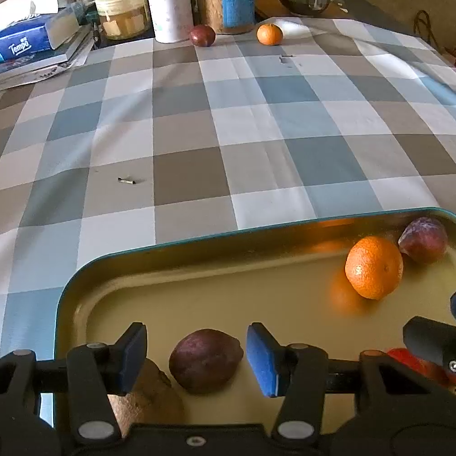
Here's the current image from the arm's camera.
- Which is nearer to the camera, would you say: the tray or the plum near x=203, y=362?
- the plum
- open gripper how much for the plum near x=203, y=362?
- approximately 37 mm
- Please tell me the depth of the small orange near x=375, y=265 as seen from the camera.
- approximately 194 mm
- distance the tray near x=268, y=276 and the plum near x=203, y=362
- approximately 81 mm
